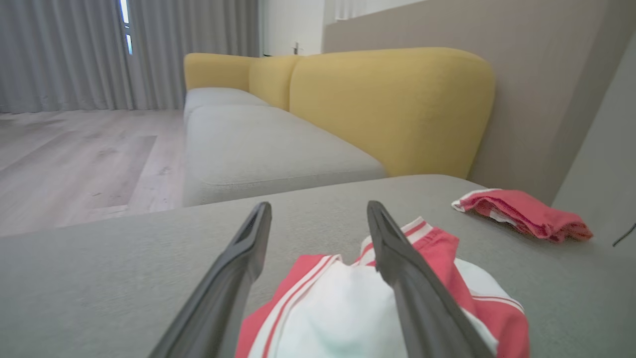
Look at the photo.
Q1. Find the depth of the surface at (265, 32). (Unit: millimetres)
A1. Maybe 2898 millimetres.

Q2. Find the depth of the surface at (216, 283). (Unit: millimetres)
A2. Maybe 70 millimetres.

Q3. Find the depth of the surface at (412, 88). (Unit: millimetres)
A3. Maybe 699 millimetres.

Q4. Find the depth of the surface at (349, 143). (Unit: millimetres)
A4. Maybe 914 millimetres.

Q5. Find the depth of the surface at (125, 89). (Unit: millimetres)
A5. Maybe 2778 millimetres.

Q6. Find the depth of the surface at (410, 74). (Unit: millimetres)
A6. Maybe 705 millimetres.

